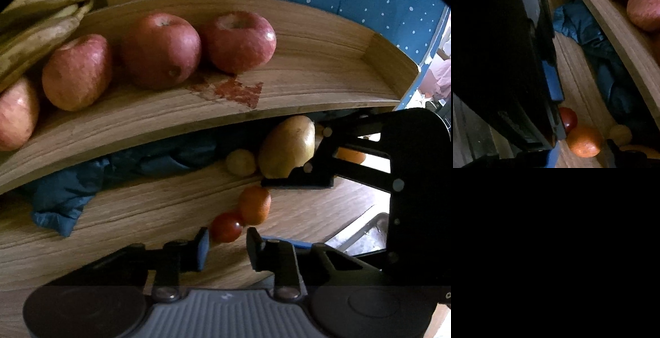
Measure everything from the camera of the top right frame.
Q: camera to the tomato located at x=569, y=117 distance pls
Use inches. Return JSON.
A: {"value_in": 6.8}
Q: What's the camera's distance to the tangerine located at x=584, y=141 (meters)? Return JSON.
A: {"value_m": 0.156}
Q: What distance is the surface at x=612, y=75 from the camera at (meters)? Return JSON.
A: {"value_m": 0.210}
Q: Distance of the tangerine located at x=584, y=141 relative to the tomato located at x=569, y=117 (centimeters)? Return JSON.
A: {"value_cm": 2.8}
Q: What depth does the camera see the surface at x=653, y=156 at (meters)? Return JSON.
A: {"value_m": 0.136}
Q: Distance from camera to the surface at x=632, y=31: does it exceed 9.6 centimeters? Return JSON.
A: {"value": true}
